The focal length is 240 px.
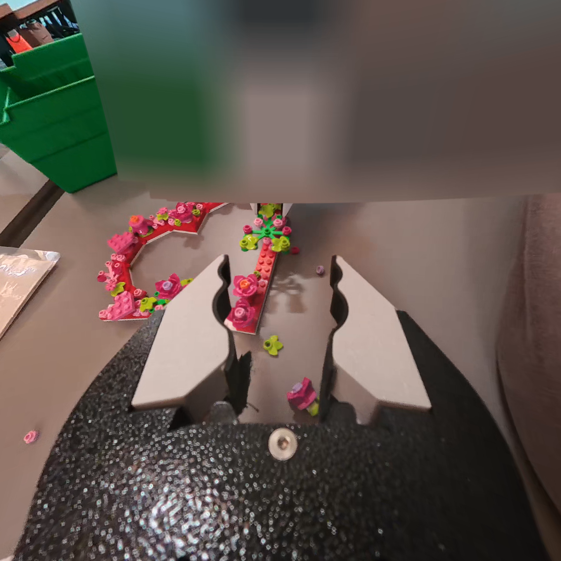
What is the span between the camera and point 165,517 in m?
0.04

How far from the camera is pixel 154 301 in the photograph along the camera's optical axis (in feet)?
0.69

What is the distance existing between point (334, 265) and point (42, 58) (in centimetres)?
54.4

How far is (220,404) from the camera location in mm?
60

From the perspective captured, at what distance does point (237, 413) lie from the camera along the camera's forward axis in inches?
6.68

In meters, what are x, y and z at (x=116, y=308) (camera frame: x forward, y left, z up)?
(0.206, 0.144, -0.024)

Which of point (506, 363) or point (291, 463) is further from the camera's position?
point (506, 363)

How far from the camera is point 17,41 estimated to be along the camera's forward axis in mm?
2063

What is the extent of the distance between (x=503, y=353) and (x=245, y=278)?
0.20 meters

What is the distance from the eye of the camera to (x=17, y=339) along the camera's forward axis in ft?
0.73

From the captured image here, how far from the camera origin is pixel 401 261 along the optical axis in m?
0.22

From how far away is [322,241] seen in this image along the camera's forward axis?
0.24 meters

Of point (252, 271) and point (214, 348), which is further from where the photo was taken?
point (252, 271)

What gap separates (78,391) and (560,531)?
0.32 metres

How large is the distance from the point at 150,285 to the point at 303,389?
17.9 cm

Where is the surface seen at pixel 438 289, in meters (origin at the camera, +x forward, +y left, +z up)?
(0.199, -0.133, -0.007)

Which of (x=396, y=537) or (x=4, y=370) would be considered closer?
(x=396, y=537)
